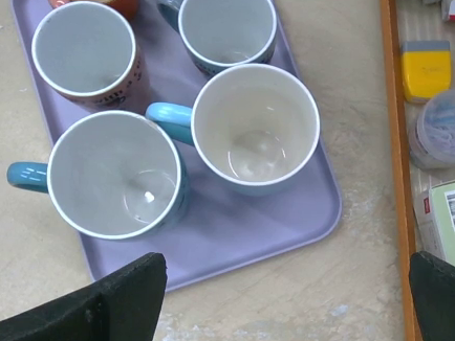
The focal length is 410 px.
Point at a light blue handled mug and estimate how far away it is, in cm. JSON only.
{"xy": [223, 21], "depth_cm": 31.9}
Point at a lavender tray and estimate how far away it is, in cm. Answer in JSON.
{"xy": [231, 230], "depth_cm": 35.8}
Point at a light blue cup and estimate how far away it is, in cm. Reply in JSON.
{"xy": [252, 126], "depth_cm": 34.5}
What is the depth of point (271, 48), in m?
0.295
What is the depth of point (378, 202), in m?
0.375
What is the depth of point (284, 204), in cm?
36.4
